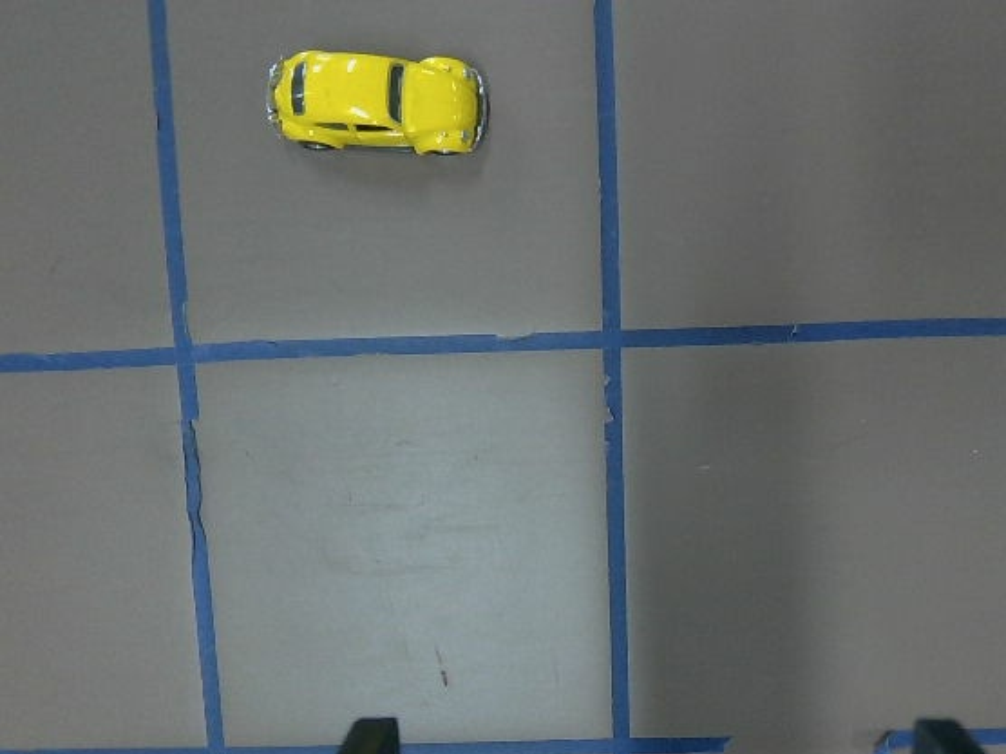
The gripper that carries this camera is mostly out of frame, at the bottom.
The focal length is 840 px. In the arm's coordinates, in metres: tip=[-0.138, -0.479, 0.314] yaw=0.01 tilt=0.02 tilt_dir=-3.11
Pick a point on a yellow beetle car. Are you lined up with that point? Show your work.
Yellow beetle car: pixel (332, 98)
Where the gripper would land: (617, 477)
Gap right in the picture ≈ -0.146 m
Gap up in the picture ≈ 0.202 m
Picture right, in the arm's axes = (cos(yaw), sin(yaw)) = (cos(0.01), sin(0.01)) = (1.000, 0.010)
Picture up, in the arm's axes = (-sin(yaw), cos(yaw)) = (-0.010, 1.000)
Move = gap right × picture right + gap up × picture up = -0.146 × (1.000, 0.010) + 0.202 × (-0.010, 1.000) = (-0.148, 0.201) m
Goal = tip + move = (-0.138, -0.479) + (-0.148, 0.201) = (-0.286, -0.278) m
Length of the move = √((-0.148)² + 0.201²) = 0.250 m
Lined up (within 0.02 m)? 0.250 ≥ 0.02, so no
